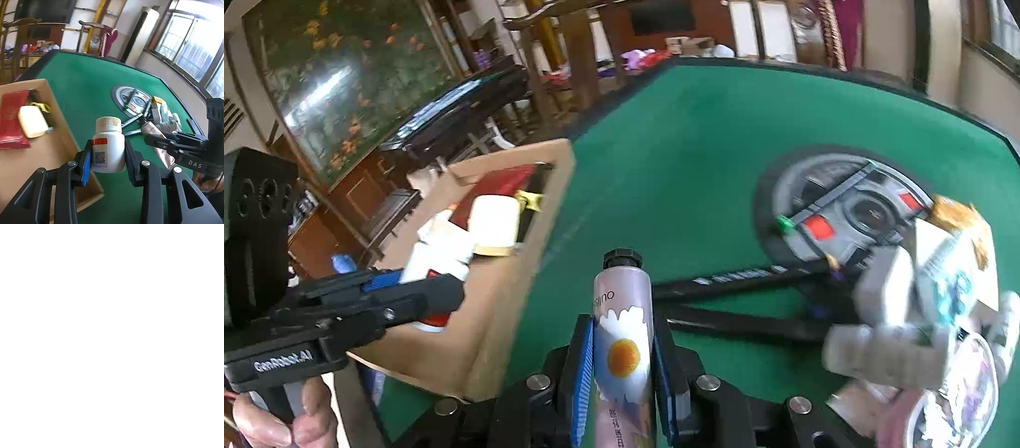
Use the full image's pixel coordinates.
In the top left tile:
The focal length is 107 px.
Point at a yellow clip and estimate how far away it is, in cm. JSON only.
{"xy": [43, 106], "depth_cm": 20.6}
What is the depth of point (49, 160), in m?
0.156
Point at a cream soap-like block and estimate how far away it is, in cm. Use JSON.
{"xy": [32, 118], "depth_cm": 16.4}
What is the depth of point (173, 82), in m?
1.341
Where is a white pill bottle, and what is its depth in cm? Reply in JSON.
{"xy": [108, 147], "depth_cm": 9.2}
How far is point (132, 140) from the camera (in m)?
0.261
